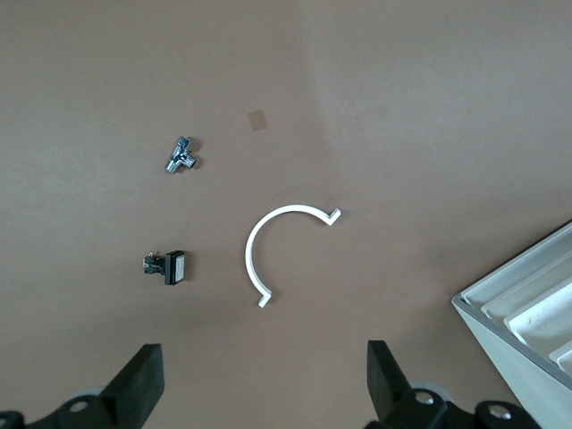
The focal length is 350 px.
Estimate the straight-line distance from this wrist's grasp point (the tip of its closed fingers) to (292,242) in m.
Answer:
0.399

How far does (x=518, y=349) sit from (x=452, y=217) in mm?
220

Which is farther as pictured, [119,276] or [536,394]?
[119,276]

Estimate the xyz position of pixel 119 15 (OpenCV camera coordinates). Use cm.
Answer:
(-26.0, -31.1, 52.6)

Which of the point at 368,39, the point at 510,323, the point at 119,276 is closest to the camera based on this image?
the point at 510,323

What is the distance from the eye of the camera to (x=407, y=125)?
54.3 centimetres

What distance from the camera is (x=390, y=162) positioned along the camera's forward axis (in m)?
0.549

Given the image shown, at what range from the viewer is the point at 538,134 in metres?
0.543

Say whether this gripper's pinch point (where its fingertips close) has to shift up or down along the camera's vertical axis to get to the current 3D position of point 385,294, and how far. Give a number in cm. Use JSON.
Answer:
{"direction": "down", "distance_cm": 6.3}

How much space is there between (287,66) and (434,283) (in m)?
0.422

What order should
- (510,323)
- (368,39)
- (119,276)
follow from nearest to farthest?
(510,323) → (368,39) → (119,276)

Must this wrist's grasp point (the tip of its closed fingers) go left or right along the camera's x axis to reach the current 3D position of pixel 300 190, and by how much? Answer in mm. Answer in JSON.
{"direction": "right", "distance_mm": 29}

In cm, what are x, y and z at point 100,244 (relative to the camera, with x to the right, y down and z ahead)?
(-30.8, 4.3, 56.3)

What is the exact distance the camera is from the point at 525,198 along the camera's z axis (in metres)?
0.554

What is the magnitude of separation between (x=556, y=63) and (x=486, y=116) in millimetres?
130

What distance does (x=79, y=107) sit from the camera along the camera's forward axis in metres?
0.540

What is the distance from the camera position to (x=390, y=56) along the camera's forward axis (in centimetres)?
53.2

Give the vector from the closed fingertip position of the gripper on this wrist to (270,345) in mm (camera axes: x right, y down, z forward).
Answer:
(-21, 151, 416)

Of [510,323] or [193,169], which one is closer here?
[510,323]

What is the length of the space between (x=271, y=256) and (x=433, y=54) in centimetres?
40.6

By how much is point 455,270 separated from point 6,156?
748mm

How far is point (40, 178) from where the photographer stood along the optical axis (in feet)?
1.811

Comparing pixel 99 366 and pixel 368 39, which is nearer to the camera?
pixel 368 39

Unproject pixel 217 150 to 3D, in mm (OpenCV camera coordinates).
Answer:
(-112, -107, 547)

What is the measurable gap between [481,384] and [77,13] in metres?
0.887

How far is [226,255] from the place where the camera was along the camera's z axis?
56.5 centimetres

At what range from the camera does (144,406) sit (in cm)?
13.0
